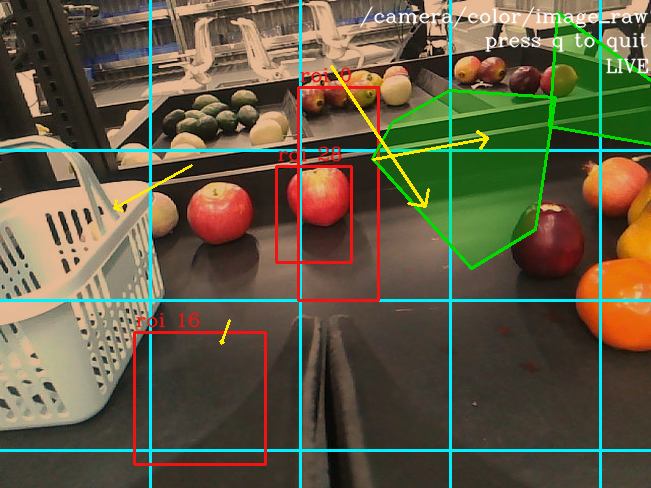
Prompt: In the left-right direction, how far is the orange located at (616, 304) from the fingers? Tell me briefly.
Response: It comes to 26.4 cm to the right.

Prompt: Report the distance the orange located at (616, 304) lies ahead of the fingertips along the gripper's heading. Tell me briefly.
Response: 28.9 cm in the pointing direction.

